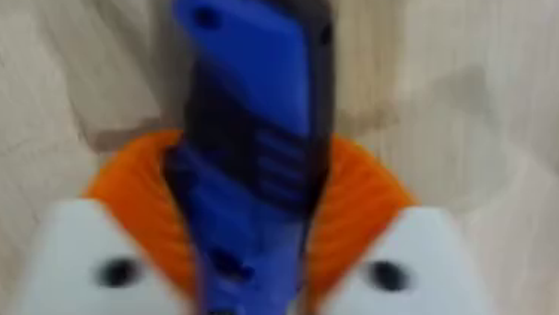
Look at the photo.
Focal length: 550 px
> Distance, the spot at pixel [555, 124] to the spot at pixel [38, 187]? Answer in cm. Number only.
20.6
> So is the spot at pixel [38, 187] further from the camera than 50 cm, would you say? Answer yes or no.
no
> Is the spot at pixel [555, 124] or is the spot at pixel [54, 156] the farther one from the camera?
spot at pixel [555, 124]
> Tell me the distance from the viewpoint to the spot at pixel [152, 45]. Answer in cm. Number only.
17.8
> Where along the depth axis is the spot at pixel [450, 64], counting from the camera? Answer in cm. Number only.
20.5
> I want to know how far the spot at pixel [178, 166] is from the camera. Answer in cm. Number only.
17.7
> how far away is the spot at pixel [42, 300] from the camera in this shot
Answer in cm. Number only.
11.1
